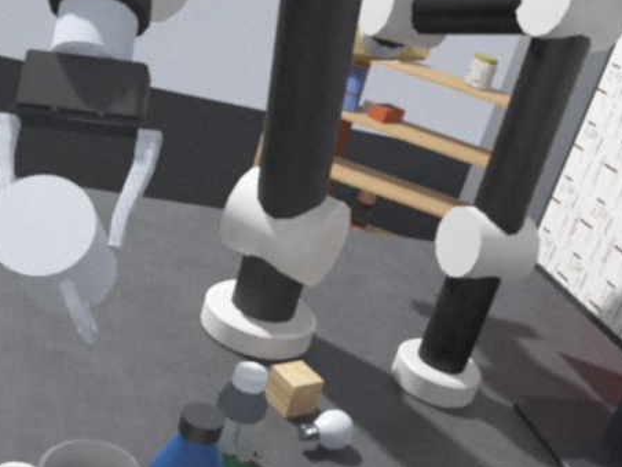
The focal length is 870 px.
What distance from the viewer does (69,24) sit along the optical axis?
670 millimetres

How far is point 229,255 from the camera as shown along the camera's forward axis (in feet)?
4.05

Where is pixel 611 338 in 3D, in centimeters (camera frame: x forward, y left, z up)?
(102.9, -36.0, -12.5)

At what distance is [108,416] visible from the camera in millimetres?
822

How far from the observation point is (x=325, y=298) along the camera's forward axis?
1196 millimetres

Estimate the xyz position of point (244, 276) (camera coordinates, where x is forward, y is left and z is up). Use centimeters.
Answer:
(100.2, 7.6, -4.9)

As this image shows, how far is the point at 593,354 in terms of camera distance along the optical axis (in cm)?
127.9

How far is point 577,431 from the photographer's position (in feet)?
3.37

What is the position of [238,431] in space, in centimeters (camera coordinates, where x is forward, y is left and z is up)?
(77.0, 6.4, -17.6)

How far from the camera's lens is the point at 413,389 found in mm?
1010

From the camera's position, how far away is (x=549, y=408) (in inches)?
41.83

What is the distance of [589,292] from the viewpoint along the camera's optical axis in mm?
1077
